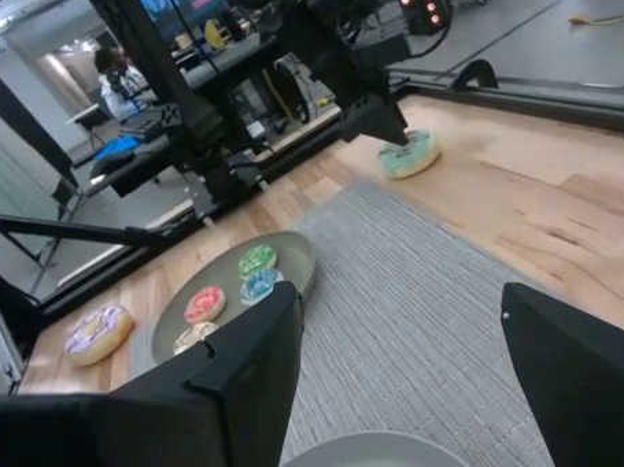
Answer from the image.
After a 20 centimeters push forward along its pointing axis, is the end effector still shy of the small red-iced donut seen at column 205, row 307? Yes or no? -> yes
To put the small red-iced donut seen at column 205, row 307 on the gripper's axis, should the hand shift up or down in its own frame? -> down
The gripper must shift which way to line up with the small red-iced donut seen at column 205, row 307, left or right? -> left
